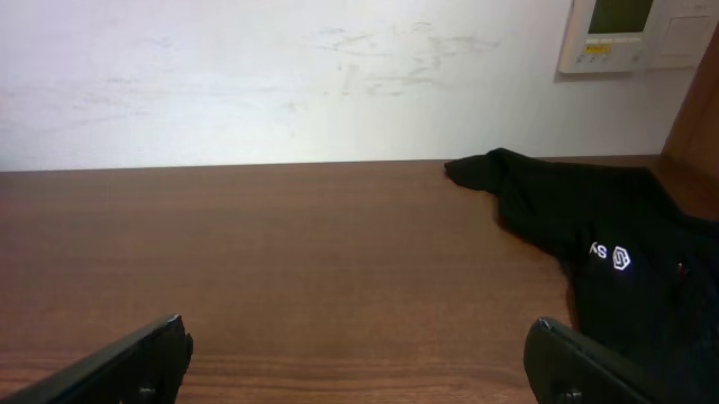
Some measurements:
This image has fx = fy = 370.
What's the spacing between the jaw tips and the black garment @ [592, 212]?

Looks like 44.4 cm.

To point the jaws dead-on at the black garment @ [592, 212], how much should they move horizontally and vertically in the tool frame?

It's 28.2 cm to the right and 12.2 cm down.

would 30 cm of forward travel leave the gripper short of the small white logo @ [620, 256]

no

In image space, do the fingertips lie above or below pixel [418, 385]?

In the picture, the fingertips are above pixel [418, 385].

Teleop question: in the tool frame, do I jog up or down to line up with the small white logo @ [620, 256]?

You'd move down.

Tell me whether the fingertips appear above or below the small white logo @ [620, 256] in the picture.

The fingertips appear below the small white logo @ [620, 256] in the picture.

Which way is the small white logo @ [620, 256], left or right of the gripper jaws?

That's right.

